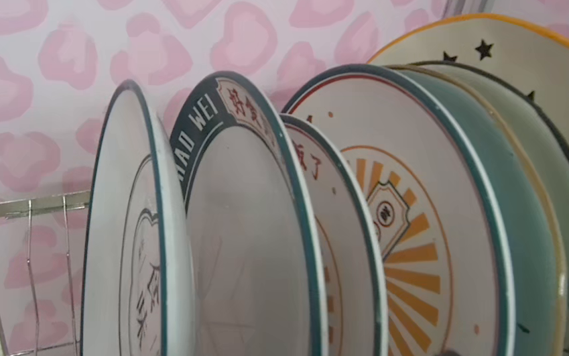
Prompt: I need to know: is the point at (178, 347) over 2 inches from the camera? Return a boolean.
Response: true

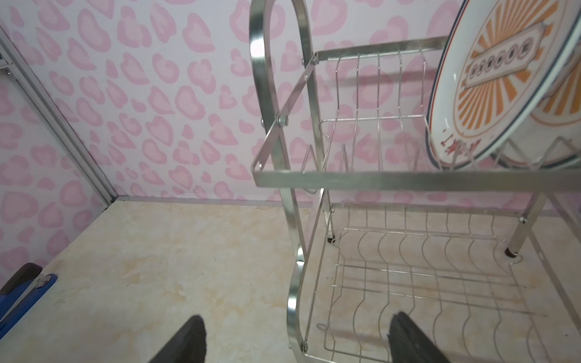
Prompt: I need to know: is the point at (325, 264) over 40 inches from the camera? Return a boolean.
Response: false

